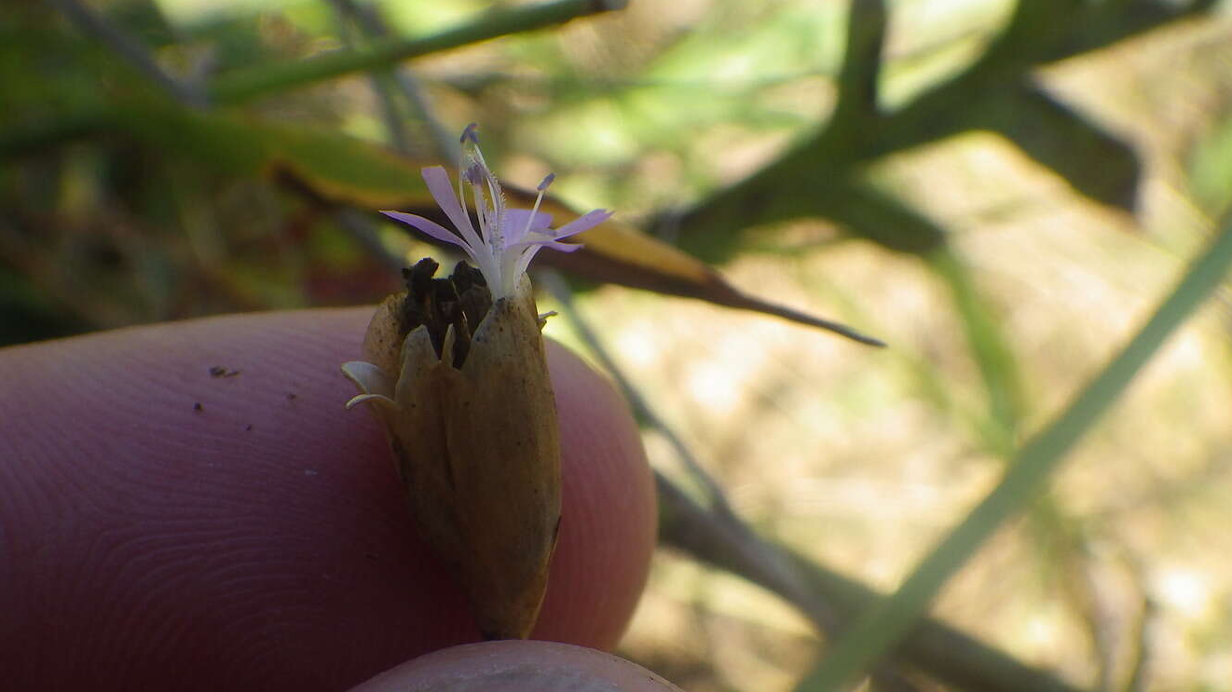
Q1. How far does the point at [16, 302] lie from the point of view of this shot? Tell me briefly.
A1. 86 millimetres from the camera.

Q2. What is the depth value of the dried seed capsule? Answer in a sentence.
A2. The camera is 46 millimetres from the dried seed capsule.

Q3. How much distance separates the camera from the green leaf at [407, 192]? Tell me briefly.
A3. Estimated at 58 millimetres.

Q4. From where this photo was taken, how far away is the point at [92, 586]? Answer in a sentence.
A4. That's 58 millimetres.

Q5. What is the distance between the camera and the point at [508, 359]? Tell me briefly.
A5. About 45 millimetres from the camera.

Q6. Estimate the real-world distance between the green leaf at [407, 192] and the dried seed capsule at [475, 399]. Tell me briefly.
A6. Looks like 16 millimetres.

Q7. Find the distance between the point at [310, 508] and the camera. Tell me briefly.
A7. 56 millimetres or so.

